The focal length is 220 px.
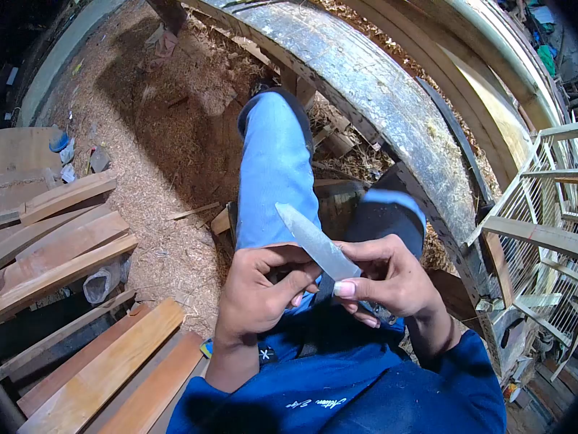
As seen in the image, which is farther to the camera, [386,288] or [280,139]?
[280,139]

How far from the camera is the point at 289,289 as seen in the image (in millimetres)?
203

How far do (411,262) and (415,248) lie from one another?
0.292m

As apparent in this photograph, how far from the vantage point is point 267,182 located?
0.329m

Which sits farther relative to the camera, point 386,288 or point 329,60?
point 329,60

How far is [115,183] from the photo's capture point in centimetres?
87.3

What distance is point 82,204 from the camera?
29.89 inches

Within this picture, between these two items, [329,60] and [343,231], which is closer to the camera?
[329,60]

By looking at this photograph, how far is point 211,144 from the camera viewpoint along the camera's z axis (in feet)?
2.910

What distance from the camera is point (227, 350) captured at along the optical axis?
0.227 meters

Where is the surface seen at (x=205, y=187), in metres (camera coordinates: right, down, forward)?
(-0.349, -0.126, 0.877)

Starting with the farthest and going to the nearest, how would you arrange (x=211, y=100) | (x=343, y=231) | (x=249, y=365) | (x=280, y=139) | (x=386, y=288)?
(x=211, y=100)
(x=343, y=231)
(x=280, y=139)
(x=249, y=365)
(x=386, y=288)

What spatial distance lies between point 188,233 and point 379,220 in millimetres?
727

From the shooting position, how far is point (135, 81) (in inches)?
35.69

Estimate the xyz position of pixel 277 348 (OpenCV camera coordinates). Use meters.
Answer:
(-0.019, 0.219, 0.323)

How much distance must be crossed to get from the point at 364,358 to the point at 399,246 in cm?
20.3

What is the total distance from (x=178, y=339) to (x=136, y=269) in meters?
0.391

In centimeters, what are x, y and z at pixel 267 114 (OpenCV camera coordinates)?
(-3.4, -16.5, 33.0)

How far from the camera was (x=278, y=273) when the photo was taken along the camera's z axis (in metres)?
0.245

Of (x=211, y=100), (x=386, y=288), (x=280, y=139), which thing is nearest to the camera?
(x=386, y=288)

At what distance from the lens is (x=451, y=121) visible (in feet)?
0.871

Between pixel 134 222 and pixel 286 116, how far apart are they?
3.040ft

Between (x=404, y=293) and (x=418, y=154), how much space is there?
20.4 cm
